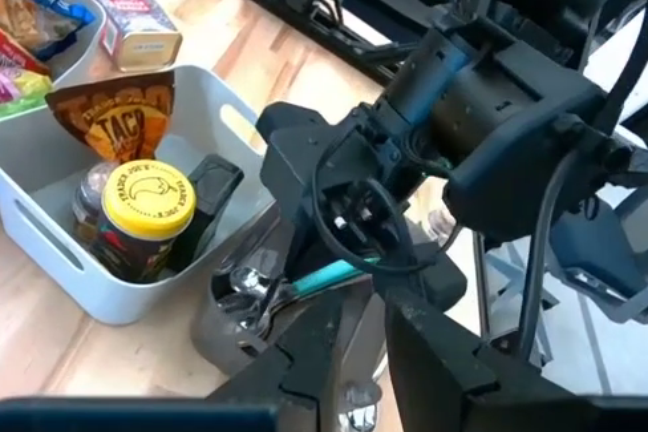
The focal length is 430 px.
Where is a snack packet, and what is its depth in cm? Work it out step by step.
Position in the image: (113, 112)
Edges: (65, 127), (171, 113)
Apparent span = √((171 − 65)² + (127 − 113)²) = 107 px
Physical span ≈ 6.8 cm
Depth = focal length × physical span / apparent span = 430 × 6.8 / 107 = 27.3 cm
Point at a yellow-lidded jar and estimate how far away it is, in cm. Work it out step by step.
Position in the image: (149, 193)
Edges: (103, 201), (175, 237)
Apparent span = √((175 − 103)² + (237 − 201)²) = 80 px
Physical span ≈ 4.2 cm
Depth = focal length × physical span / apparent span = 430 × 4.2 / 80 = 22.6 cm
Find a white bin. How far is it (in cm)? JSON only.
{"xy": [39, 161], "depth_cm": 29.2}
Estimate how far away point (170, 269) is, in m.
0.319
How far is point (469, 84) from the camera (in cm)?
20.7
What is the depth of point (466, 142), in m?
0.206
